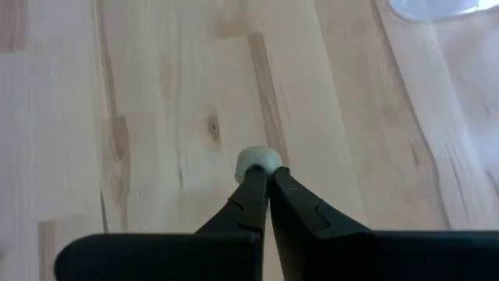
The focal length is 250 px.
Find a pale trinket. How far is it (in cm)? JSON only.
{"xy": [258, 161], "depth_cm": 10.5}
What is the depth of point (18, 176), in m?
0.174
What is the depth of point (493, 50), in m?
0.190
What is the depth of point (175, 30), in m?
0.193
